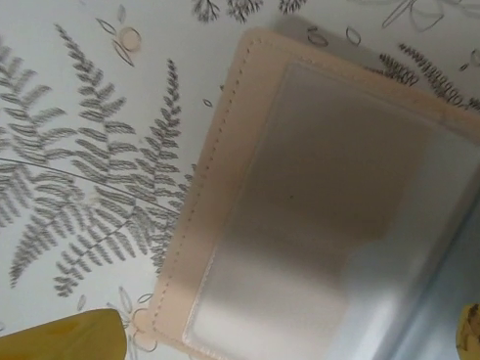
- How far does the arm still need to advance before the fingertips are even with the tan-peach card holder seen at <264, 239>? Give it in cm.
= 2.8
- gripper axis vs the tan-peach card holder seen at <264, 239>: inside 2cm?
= Yes
